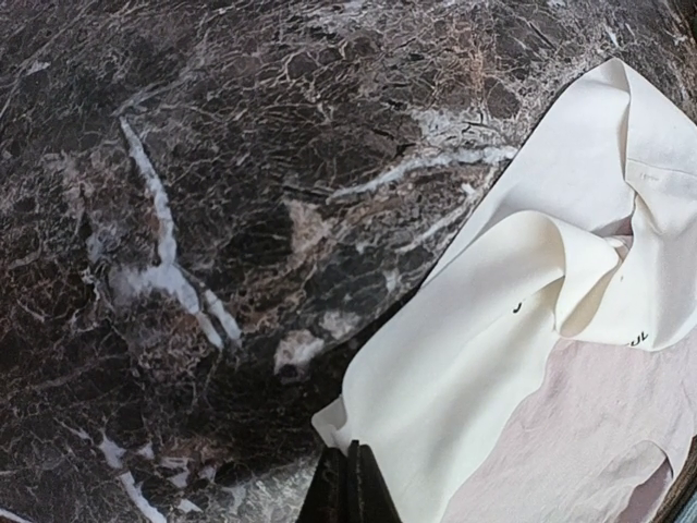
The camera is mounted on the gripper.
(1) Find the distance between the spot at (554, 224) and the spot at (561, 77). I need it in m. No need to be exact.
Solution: about 0.07 m
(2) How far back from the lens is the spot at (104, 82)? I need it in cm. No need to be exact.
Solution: about 9 cm
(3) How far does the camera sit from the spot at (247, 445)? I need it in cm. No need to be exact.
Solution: about 10 cm
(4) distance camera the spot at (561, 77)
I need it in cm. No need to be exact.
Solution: about 13 cm
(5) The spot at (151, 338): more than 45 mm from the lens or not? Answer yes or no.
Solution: yes
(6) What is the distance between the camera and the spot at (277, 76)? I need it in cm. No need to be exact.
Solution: about 10 cm
